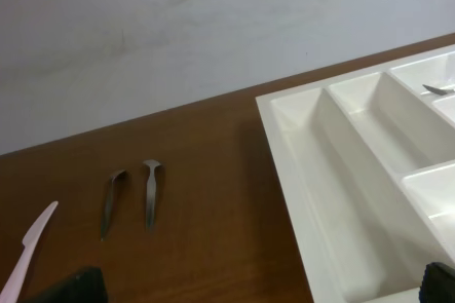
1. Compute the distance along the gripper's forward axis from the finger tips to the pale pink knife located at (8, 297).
About 6.6 in
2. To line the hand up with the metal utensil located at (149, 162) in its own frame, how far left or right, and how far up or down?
6.6 in left; 5.3 in down
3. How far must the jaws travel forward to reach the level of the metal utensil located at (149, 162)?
About 14.1 in
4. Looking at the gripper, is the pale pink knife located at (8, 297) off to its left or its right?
Left
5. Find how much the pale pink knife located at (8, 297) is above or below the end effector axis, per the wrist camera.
7.6 in down
